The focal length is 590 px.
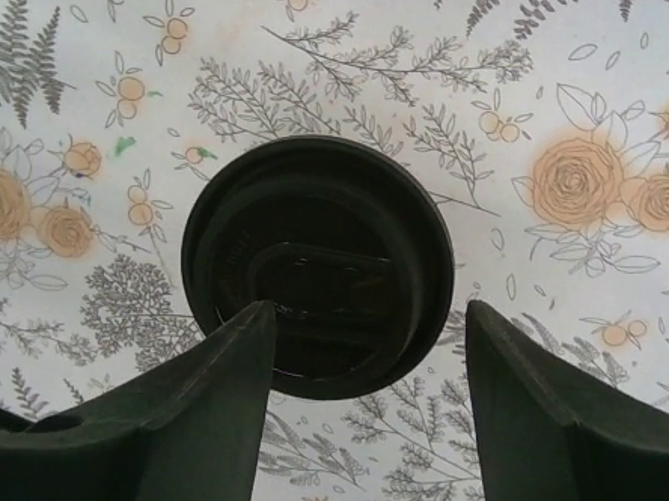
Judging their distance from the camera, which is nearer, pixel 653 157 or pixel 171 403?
pixel 171 403

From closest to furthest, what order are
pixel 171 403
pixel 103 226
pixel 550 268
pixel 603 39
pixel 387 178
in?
pixel 171 403 < pixel 387 178 < pixel 603 39 < pixel 550 268 < pixel 103 226

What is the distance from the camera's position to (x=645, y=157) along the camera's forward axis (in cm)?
25.5

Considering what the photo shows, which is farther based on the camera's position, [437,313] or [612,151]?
[612,151]

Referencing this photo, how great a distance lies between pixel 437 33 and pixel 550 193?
0.291 feet

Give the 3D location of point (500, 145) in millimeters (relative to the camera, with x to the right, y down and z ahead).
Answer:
(76, -48, 265)

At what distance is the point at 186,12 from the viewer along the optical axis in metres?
0.274

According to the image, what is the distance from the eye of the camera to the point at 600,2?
0.243 m

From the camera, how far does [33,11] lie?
0.937 ft

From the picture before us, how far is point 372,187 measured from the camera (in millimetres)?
172

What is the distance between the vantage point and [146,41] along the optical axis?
28.0cm

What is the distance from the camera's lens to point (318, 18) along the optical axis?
0.265 meters

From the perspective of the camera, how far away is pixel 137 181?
0.298 m

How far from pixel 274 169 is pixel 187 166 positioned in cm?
12.8

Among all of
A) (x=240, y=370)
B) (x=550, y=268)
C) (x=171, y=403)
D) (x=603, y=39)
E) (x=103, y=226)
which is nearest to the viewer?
(x=171, y=403)

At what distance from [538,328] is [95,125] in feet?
0.779

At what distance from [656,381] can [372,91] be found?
19.6 cm

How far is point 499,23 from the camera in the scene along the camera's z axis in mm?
252

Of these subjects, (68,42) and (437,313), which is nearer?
(437,313)

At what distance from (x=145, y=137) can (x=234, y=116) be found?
1.82 inches

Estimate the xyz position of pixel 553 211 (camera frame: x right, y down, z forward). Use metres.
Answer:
(0.102, -0.018, 0.268)

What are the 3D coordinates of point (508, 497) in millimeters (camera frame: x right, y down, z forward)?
(30, 43, 100)

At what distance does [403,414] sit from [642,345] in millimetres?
123
